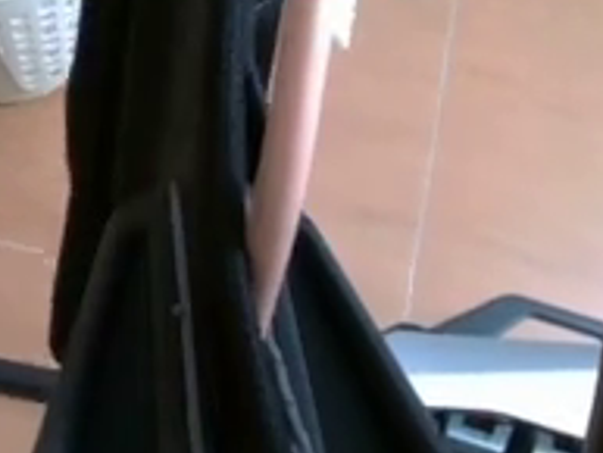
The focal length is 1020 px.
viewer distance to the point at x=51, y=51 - 1.283m
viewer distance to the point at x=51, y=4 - 1.167m
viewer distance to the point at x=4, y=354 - 1.280m
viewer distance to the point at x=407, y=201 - 1.454m
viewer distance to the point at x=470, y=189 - 1.470m
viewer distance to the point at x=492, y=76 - 1.540m
